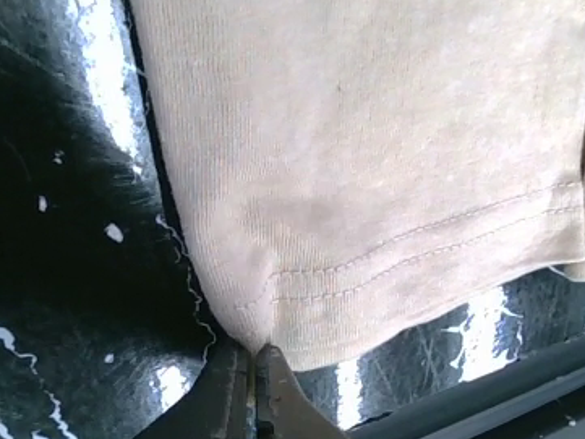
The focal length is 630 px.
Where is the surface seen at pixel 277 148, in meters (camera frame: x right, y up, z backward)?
(-0.003, 0.014, -0.130)

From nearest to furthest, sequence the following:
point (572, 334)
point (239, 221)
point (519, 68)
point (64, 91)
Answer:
point (64, 91), point (239, 221), point (519, 68), point (572, 334)

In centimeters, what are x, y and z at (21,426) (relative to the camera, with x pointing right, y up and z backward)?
(-5.9, -4.5, -13.0)

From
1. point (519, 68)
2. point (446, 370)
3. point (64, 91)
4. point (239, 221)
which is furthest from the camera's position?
point (446, 370)

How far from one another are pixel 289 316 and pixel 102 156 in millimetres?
57

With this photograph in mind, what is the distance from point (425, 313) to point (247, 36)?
8.6 cm

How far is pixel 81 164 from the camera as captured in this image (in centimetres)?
11.6

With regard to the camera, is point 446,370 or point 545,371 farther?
point 545,371

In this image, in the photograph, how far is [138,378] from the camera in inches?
5.50

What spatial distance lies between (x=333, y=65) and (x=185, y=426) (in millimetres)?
77

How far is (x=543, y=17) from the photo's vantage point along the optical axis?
150 millimetres

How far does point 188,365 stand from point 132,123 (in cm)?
5.9

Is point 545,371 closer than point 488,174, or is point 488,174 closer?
point 488,174

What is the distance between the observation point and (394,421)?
196 mm

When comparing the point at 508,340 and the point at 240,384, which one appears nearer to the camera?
the point at 240,384

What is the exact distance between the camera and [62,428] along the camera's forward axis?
0.135 metres

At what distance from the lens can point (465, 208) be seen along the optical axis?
6.34 inches

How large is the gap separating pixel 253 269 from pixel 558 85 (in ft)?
0.288

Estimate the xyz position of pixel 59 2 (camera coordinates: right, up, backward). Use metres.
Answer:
(-0.038, 0.035, -0.104)

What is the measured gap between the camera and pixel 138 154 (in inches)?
4.73

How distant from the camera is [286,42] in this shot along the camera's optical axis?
124 millimetres

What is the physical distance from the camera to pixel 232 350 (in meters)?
0.136

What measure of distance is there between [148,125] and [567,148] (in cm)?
11.0
